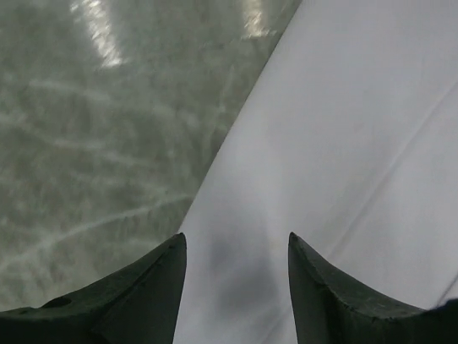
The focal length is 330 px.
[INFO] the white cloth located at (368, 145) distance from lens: 19.2 centimeters
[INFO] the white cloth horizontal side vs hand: Right
